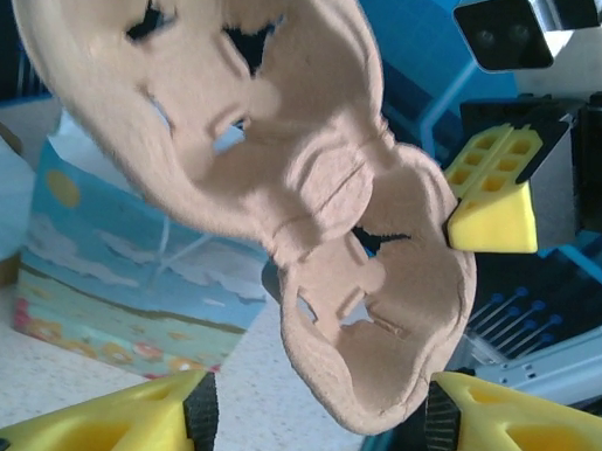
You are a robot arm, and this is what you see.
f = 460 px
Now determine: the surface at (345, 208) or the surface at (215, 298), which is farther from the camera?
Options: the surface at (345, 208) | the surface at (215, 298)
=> the surface at (215, 298)
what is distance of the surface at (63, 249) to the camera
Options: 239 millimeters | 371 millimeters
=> 371 millimeters
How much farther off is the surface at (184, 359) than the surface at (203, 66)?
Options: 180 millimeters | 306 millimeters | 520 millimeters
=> 306 millimeters
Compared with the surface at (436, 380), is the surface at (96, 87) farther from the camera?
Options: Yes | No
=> Yes
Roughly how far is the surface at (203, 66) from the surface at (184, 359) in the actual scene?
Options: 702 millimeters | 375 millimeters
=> 375 millimeters
